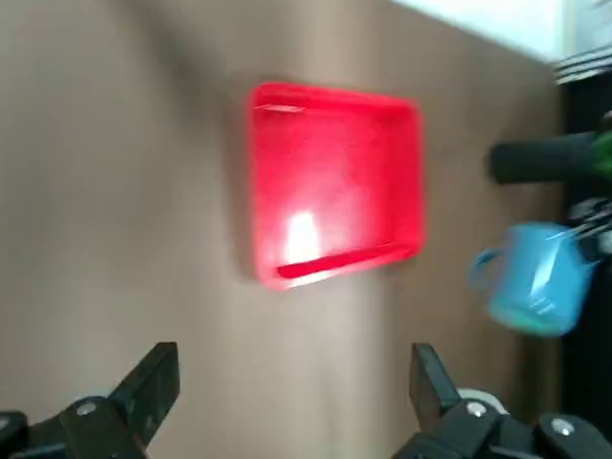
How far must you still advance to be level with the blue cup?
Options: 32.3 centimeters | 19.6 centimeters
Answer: 19.6 centimeters
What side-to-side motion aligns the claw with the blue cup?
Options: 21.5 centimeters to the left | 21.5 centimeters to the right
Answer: 21.5 centimeters to the right
